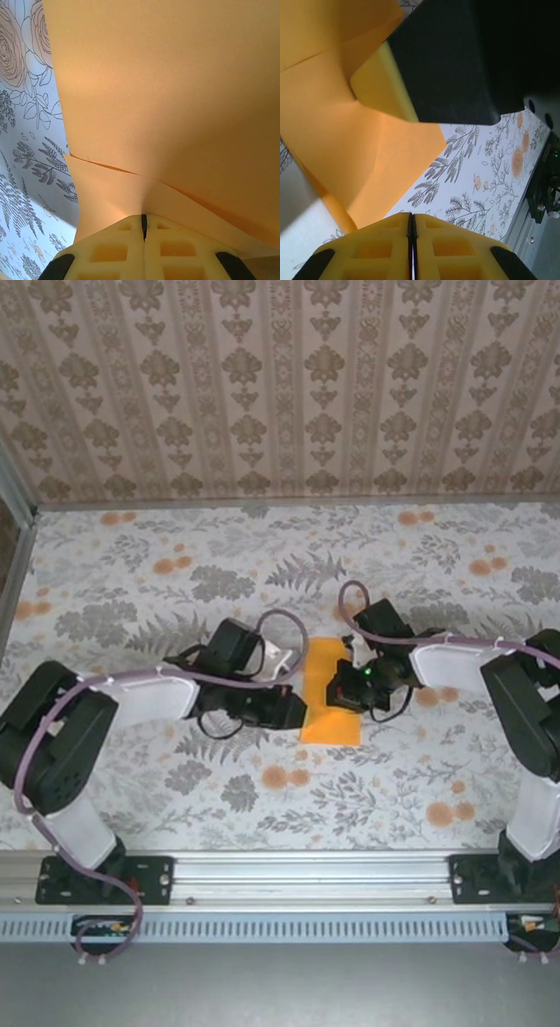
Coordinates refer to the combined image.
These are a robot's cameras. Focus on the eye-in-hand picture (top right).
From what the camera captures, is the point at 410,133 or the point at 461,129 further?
the point at 461,129

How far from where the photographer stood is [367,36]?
0.405ft

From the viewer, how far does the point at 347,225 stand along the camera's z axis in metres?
0.118

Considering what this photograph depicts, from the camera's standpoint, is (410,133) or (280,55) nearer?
(280,55)

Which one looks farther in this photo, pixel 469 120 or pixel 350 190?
pixel 350 190

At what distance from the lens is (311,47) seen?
101 millimetres

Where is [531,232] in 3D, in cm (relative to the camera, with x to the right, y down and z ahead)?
(17.2, 14.4, 35.8)

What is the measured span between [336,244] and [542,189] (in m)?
0.368

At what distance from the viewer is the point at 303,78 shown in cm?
9.9

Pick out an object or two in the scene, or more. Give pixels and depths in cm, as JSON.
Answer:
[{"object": "sheet", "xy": [353, 146], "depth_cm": 12.0}]

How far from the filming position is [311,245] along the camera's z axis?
0.105 m

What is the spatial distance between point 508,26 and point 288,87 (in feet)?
0.293

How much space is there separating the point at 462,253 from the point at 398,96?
6.2 cm

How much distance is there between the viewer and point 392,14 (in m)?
0.136

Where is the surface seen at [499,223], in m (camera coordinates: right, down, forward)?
(0.092, 0.097, 0.267)

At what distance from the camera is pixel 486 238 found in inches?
2.72

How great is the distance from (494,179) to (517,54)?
0.626 ft

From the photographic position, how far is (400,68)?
3.44 inches
